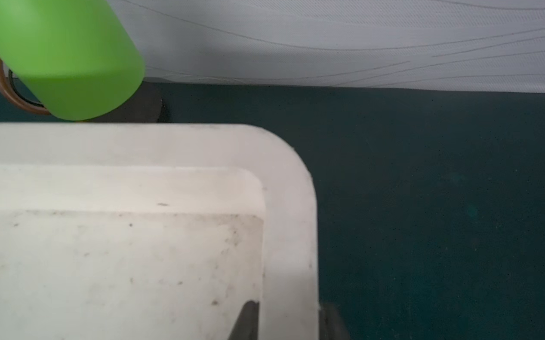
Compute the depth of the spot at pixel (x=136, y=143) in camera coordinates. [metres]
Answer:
It's about 0.097 m away.
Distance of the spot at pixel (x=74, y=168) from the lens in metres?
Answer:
Estimated at 0.098 m.
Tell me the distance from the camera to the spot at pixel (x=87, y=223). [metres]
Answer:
0.124 m or so.
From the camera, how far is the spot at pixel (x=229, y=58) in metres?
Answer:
About 0.456 m.
